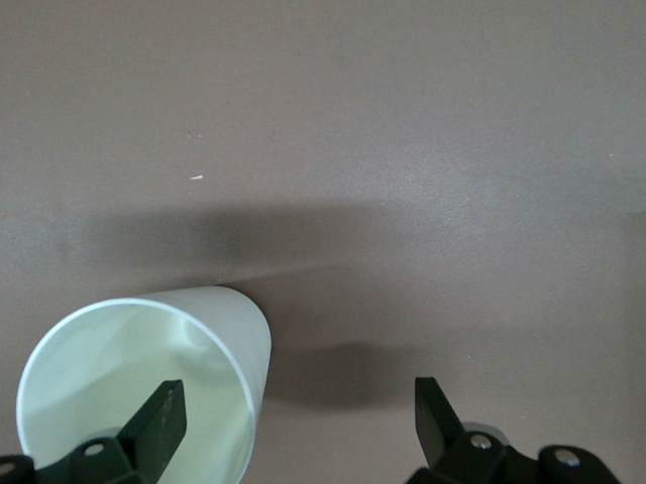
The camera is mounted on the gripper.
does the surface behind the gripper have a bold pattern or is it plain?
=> it's plain, with no bold pattern on it.
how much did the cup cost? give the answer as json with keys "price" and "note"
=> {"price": null, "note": "can't tell the cup's price from the photo"}
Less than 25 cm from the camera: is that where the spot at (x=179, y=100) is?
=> Yes.
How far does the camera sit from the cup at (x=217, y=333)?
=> Looks like 12.2 cm.
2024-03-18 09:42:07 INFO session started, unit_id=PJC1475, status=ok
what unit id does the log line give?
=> the unit id in the log is PJC1475.
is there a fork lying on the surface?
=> no, there's no fork in view.
